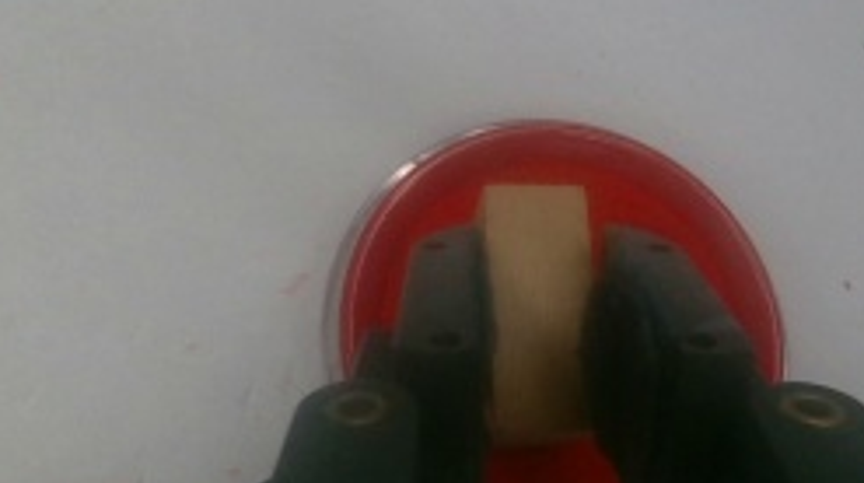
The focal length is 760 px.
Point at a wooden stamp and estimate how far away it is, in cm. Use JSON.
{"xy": [536, 299], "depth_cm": 10.0}
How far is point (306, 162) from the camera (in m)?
0.147
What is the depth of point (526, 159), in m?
0.136
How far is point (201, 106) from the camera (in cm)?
14.8
